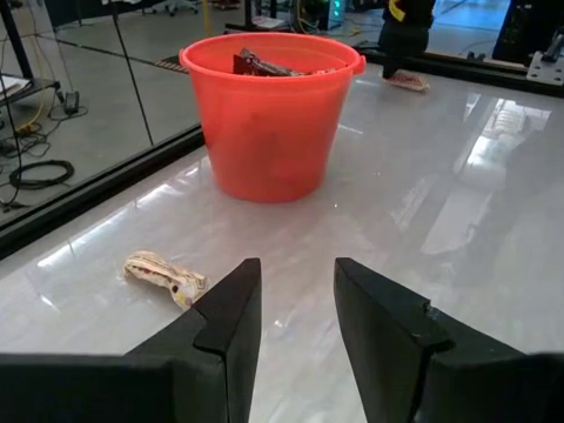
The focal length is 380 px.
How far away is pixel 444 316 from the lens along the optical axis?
0.072m

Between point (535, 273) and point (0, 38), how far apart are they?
361.2 cm

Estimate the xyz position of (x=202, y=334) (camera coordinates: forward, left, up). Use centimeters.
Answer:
(6.3, 1.3, -2.1)

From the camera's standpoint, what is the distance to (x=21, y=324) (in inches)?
9.70

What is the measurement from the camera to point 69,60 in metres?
3.457

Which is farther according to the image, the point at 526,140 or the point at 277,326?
the point at 526,140

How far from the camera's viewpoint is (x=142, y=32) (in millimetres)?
4157

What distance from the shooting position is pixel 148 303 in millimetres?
267

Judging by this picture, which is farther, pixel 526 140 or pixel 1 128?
pixel 1 128

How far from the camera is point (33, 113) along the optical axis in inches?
98.28

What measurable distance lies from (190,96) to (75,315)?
9.102 feet

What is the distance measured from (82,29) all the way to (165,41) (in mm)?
945

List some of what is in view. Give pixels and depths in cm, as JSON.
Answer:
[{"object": "orange bucket", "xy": [277, 112], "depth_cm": 29.9}]

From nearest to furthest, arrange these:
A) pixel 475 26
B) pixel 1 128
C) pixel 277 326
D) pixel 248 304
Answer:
1. pixel 248 304
2. pixel 277 326
3. pixel 1 128
4. pixel 475 26

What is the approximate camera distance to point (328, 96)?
1.014ft

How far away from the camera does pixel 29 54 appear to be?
114.28 inches

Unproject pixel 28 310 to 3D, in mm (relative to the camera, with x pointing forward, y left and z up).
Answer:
(255, 178, -70)

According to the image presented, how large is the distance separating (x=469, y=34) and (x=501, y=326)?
4145mm
